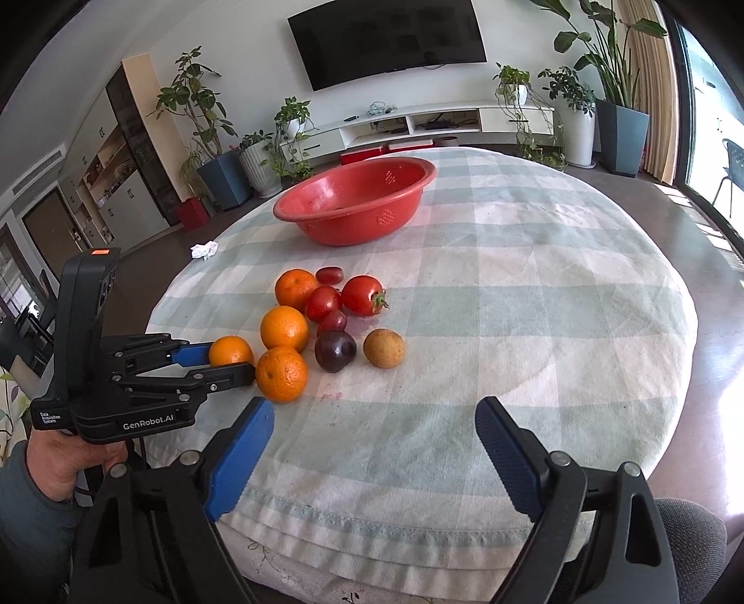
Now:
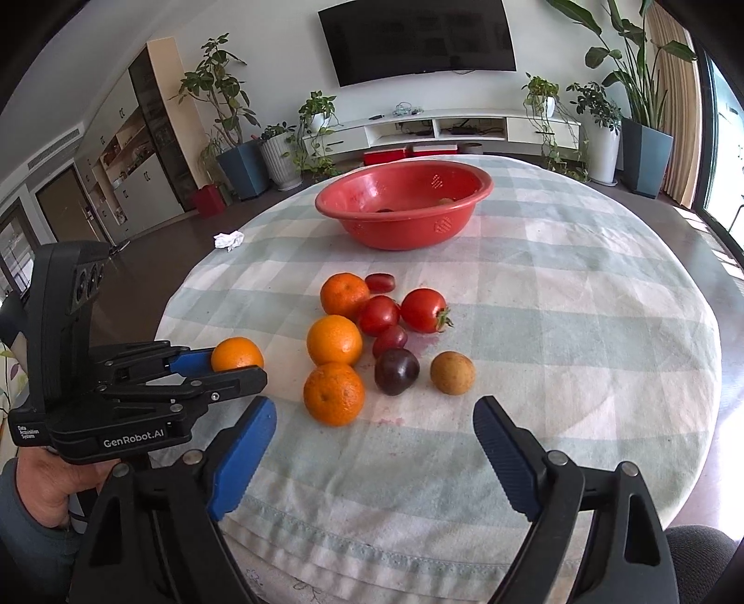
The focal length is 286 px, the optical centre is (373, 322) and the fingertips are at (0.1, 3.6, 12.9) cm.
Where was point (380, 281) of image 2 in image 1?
[329, 274]
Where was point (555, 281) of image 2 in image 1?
[498, 258]
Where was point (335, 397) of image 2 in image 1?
[278, 374]
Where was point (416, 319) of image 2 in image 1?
[354, 304]
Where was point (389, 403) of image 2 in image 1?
[331, 380]
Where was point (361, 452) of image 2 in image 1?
[306, 424]
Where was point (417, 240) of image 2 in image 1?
[364, 233]
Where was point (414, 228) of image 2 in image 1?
[358, 222]
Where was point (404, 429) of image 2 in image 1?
[343, 401]
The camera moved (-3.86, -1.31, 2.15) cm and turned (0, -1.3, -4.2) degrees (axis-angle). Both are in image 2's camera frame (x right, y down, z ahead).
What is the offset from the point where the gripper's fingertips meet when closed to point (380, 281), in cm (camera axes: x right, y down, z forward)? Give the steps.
In image 1: (329, 274)
Lens distortion: small
Corrected for the turn = (329, 274) rotated by (0, 1.3, 4.2) degrees = (339, 271)
Shift in x = 339 − 380 = -41 px
Pixels from centre = 339 − 373 = -34 px
Depth = (focal length × move right − pixels from centre × move ahead) ÷ shift = (286 × (-3.86) − (-34) × 2.15) ÷ (-41) = (-1103.96 − (-73.1)) ÷ (-41) = -1030.86 ÷ (-41) = 25.1 cm
Right of the camera = (x − centre x) × depth ÷ focal length = (380 − 373) × 25.1 ÷ 286 = 0.6 cm
Down from the camera = (y − centre y) × depth ÷ focal length = (281 − 322) × 25.1 ÷ 286 = -3.6 cm
Offset = (right, down, depth) − fingertips = (0.6, -3.6, 25.1) − (0.1, 3.6, 12.9) = (0.5, -7.2, 12.2) cm
Would closing now pinch that exact spot? no
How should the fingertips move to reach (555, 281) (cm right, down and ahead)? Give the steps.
In image 1: (498, 258)
Lens distortion: too large to triangulate
Depth ≈ 21.5 cm
Right of the camera ≈ 16.3 cm
Down from the camera ≈ -3.7 cm
Offset = (right, down, depth) − fingertips = (16.3, -3.7, 21.5) − (0.1, 3.6, 12.9) = (16.2, -7.3, 8.6) cm
Would closing now pinch that exact spot? no
